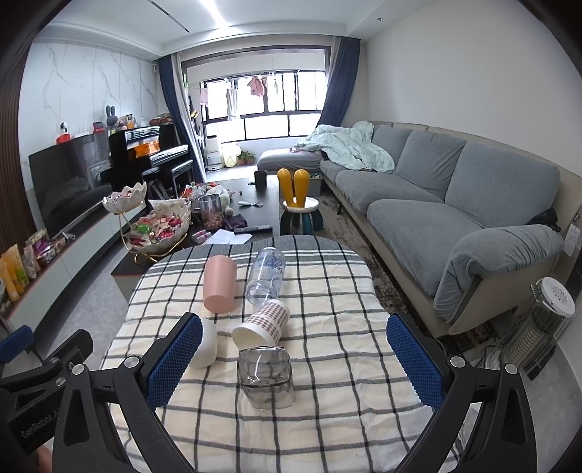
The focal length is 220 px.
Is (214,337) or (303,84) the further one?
(303,84)

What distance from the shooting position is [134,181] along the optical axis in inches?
77.00

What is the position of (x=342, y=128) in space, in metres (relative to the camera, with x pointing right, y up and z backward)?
(0.607, 1.544, -2.500)

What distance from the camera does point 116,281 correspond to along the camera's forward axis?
0.690 metres

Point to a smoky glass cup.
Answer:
(266, 377)

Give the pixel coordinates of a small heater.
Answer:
(542,324)

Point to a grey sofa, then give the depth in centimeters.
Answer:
(455, 211), 106.4 centimeters

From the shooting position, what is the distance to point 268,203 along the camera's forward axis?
3.900 ft

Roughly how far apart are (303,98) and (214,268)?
15.467 feet

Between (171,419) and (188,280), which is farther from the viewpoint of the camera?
(188,280)

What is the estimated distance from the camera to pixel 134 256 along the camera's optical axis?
2.538ft

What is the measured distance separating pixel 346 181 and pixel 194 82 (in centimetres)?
383.1

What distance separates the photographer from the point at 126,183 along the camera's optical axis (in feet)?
6.380

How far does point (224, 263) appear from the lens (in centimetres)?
45.2

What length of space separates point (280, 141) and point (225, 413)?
4918mm

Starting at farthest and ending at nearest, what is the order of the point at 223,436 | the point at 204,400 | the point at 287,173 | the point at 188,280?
the point at 287,173
the point at 188,280
the point at 204,400
the point at 223,436

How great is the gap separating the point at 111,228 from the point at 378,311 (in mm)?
2159

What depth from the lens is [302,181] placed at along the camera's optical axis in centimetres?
137.8

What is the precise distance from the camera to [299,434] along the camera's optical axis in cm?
22.3

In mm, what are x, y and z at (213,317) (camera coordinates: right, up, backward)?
(-160, -133, -413)
